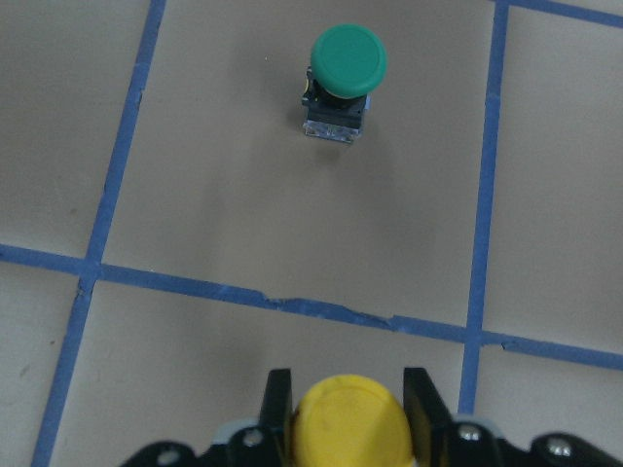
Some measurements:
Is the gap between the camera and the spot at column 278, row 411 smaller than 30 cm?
yes
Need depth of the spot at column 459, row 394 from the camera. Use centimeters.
27.6 cm
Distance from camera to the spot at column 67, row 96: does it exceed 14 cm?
yes
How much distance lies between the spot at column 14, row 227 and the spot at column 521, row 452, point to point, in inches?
11.5 in
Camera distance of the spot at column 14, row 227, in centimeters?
27.5 cm
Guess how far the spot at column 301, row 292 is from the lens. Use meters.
0.280 m
